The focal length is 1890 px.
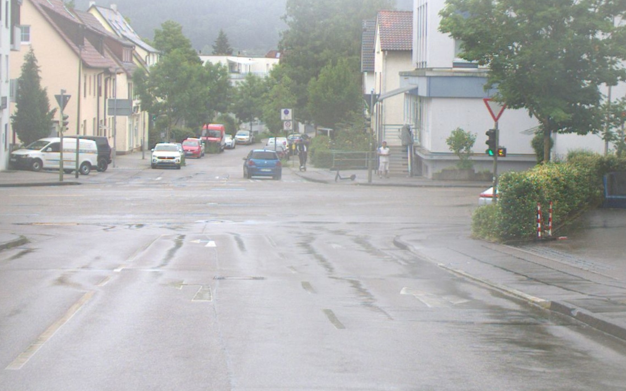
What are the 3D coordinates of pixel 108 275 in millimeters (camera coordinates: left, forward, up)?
(3112, 28715, -1208)

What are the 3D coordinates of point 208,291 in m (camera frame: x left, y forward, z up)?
(1.35, 24.53, -1.24)

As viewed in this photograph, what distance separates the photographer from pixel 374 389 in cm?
1409

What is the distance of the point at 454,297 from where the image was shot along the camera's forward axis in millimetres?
24926

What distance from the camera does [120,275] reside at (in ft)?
93.7

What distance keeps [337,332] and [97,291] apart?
6.42 m

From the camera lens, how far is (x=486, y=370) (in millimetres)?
15314

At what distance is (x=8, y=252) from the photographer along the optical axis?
121 feet

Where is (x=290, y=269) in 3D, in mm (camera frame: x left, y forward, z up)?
(362, 30802, -1200)

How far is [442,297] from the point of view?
81.1 feet

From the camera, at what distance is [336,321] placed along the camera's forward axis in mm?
20331

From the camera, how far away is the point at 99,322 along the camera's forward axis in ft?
65.0

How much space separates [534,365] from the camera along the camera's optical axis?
53.6 ft
